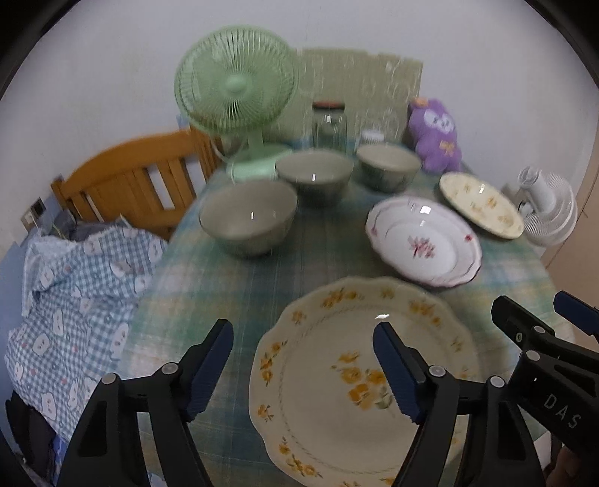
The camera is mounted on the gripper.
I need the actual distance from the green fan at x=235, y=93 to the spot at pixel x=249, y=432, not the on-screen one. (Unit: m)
0.447
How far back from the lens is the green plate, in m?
Not in view
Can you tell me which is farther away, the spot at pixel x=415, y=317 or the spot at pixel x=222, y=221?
spot at pixel x=222, y=221
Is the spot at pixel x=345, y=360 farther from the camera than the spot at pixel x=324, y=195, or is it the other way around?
spot at pixel x=324, y=195
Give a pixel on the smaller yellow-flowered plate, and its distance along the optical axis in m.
x=480, y=204, 0.375 m
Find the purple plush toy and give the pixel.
x=434, y=135
